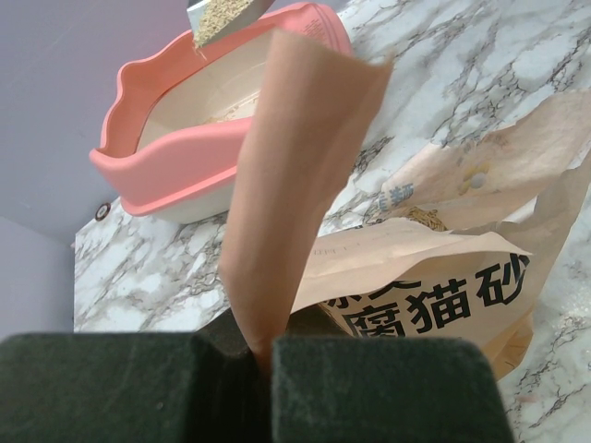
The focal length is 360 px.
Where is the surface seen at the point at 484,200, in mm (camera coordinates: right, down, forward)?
(87, -12, 168)

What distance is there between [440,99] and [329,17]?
186 mm

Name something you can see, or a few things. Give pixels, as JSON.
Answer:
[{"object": "crinkly tan paper bag", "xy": [416, 269]}]

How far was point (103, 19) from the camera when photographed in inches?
20.79

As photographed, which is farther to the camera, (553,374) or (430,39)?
(430,39)

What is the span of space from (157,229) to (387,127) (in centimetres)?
38.9

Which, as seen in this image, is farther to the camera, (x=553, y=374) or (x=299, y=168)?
(x=553, y=374)

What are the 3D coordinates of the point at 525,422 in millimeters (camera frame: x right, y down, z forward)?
(161, 139, 253)

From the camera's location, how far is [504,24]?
0.435m

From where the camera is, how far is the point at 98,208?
718 mm

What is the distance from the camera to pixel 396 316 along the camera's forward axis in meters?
0.148

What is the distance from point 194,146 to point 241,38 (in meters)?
0.256

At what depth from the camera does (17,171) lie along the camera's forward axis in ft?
2.017

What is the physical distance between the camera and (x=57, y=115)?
586 millimetres

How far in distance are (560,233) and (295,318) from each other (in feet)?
0.458

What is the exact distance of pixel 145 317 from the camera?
1.638ft

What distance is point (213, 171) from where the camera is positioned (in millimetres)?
426

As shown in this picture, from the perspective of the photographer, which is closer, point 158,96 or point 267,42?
point 267,42
